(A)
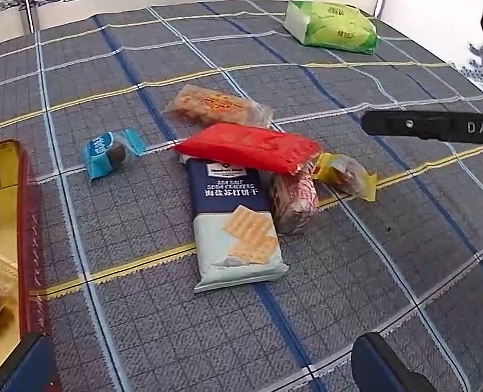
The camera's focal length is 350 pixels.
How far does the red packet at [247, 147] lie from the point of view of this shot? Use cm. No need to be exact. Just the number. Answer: 27
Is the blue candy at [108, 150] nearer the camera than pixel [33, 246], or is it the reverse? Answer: pixel [33, 246]
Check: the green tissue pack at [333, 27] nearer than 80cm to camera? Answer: Yes
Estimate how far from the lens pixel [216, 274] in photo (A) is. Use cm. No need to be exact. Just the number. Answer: 21
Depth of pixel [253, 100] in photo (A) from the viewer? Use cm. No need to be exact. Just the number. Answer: 38
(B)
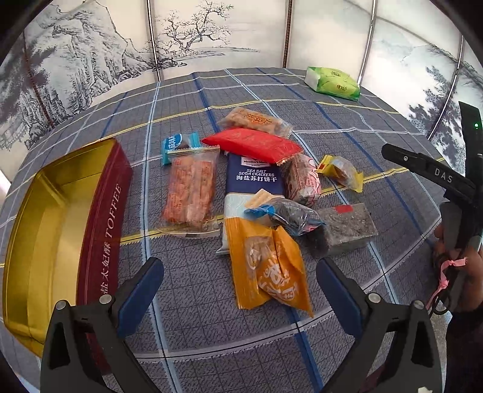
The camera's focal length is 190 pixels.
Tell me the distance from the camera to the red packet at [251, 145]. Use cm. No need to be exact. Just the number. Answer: 18
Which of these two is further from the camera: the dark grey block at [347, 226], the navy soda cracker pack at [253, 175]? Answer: navy soda cracker pack
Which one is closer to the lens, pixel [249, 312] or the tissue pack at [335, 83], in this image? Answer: pixel [249, 312]
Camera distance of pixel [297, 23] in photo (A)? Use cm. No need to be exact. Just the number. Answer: 52
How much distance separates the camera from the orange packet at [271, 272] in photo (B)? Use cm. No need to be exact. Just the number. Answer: 11
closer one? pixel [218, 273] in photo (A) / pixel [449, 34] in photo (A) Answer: pixel [218, 273] in photo (A)
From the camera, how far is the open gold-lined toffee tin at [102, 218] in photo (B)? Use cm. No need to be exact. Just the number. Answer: 13
